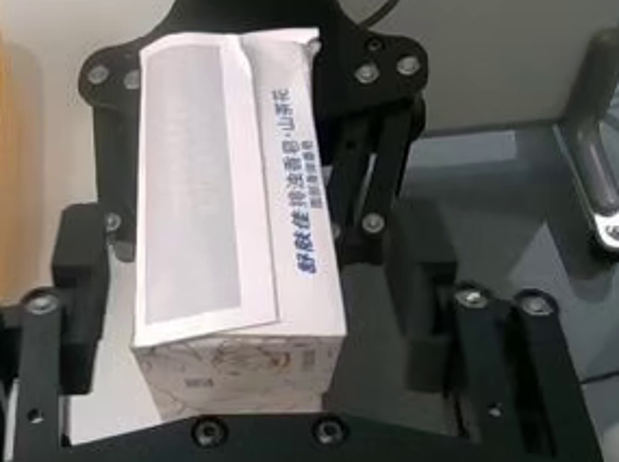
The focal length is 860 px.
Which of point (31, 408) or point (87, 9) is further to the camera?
point (87, 9)

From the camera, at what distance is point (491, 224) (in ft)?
4.292

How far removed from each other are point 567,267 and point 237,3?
1.130 m

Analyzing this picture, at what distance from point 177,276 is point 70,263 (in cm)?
2.1

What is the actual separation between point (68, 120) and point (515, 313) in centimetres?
36.3

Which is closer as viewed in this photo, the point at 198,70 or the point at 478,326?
the point at 478,326

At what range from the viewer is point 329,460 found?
0.110m

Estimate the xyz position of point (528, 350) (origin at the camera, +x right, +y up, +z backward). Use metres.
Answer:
(0.035, -0.019, -0.146)

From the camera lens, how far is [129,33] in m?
0.502

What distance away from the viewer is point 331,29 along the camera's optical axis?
8.13 inches

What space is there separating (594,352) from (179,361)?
1122mm

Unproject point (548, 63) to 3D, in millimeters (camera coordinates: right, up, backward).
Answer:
(326, 232, -1193)

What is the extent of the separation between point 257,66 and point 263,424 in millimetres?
85

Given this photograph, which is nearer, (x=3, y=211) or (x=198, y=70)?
(x=198, y=70)

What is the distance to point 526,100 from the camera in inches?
49.42

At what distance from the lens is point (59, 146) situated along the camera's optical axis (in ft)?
1.487

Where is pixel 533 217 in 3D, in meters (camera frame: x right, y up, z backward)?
(0.330, 0.023, -1.316)

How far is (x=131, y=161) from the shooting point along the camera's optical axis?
8.10 inches

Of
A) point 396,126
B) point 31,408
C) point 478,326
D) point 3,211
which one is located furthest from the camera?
point 3,211

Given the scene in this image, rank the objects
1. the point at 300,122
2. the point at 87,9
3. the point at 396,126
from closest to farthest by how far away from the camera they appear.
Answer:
the point at 300,122
the point at 396,126
the point at 87,9

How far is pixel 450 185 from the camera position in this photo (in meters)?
1.345

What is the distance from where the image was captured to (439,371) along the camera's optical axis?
150 millimetres

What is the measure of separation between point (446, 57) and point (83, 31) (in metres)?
0.725
